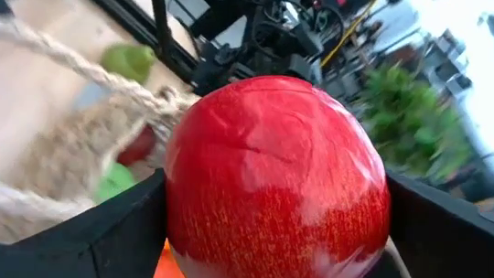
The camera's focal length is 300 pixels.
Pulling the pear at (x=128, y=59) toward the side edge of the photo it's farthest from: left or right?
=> Right
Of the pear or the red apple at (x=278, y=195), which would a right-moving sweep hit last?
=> The red apple
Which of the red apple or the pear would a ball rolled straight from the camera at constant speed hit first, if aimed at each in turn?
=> The red apple
